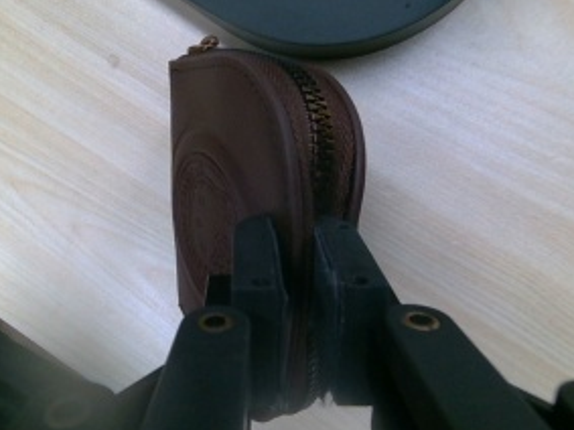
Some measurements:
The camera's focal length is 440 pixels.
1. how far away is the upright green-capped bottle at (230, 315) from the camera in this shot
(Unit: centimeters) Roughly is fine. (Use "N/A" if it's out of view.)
N/A
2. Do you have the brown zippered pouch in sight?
Yes.
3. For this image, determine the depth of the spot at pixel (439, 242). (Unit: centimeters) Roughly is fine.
19 cm.
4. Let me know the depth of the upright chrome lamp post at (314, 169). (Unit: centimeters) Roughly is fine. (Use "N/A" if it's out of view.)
N/A
